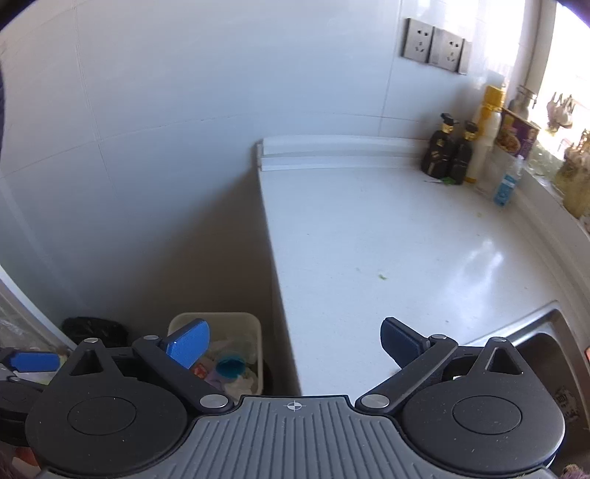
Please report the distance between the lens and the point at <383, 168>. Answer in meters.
About 0.604 meters.
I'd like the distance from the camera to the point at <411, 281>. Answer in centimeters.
About 38.4 centimeters.
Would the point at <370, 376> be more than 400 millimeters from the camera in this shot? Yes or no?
No.
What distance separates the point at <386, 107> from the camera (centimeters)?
About 54.4 centimeters.
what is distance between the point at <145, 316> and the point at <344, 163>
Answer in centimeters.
About 85.3 centimeters.
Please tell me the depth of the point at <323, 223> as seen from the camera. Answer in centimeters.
About 46.5 centimeters.
